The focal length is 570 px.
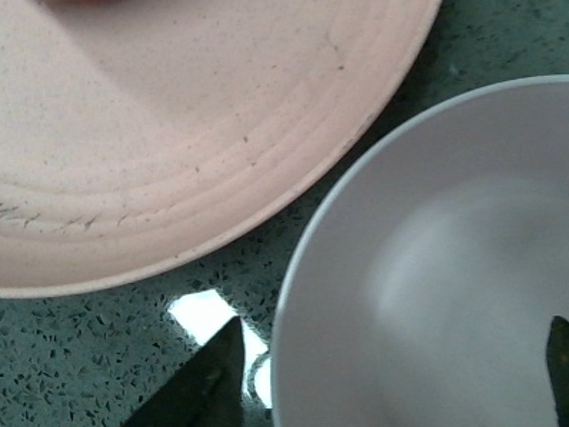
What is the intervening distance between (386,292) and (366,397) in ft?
0.093

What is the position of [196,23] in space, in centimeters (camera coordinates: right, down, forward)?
(-2.8, -6.1, 18.3)

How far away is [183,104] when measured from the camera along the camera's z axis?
0.179 meters

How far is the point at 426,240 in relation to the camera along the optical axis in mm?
156

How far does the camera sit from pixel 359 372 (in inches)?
5.89

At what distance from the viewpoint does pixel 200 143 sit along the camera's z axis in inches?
6.88

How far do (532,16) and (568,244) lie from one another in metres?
0.072

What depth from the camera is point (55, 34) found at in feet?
0.625

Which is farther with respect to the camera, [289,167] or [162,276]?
[162,276]

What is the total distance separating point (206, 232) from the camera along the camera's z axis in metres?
0.151

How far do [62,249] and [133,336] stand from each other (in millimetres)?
32

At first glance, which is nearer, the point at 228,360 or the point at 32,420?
the point at 228,360

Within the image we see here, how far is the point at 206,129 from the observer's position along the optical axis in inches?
6.91

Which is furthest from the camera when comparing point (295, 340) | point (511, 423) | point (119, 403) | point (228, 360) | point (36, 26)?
point (36, 26)

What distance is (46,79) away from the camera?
0.618ft

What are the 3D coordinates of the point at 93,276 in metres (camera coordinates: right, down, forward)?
(-0.048, 0.016, 0.148)

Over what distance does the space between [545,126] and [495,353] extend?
0.063m

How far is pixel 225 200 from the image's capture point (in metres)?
0.161

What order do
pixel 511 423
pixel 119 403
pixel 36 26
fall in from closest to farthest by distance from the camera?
pixel 511 423 < pixel 119 403 < pixel 36 26

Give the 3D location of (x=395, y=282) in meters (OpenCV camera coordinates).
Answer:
(0.031, 0.019, 0.156)

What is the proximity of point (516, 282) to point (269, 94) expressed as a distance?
9.1cm

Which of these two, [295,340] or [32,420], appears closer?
[295,340]

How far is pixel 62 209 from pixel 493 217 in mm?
126
